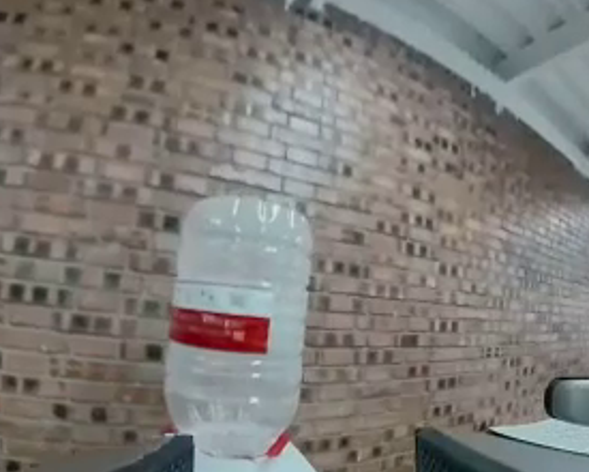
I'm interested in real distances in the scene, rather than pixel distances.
Prompt: Any idea how far the spot at pixel (x=67, y=312) is from the spot at pixel (x=455, y=415)? Use a full sentence.
Response: The estimated distance from the spot at pixel (x=455, y=415) to the spot at pixel (x=67, y=312) is 1.52 m.

Prompt: How far back from the lens is the spot at pixel (x=435, y=67)? Use a full sentence.
Response: Measured from the camera, the spot at pixel (x=435, y=67) is 1.54 m away.

Prompt: Which one is less deep in the scene, the spot at pixel (x=61, y=80) or the spot at pixel (x=382, y=138)? Use a full sentence.
Response: In the comparison between the spot at pixel (x=61, y=80) and the spot at pixel (x=382, y=138), the closer to the camera is the spot at pixel (x=61, y=80).

Prompt: Please report the distance between the lens and the spot at pixel (x=67, y=312). Answer in a sentence.
Response: The camera's distance to the spot at pixel (x=67, y=312) comes out to 0.75 m.

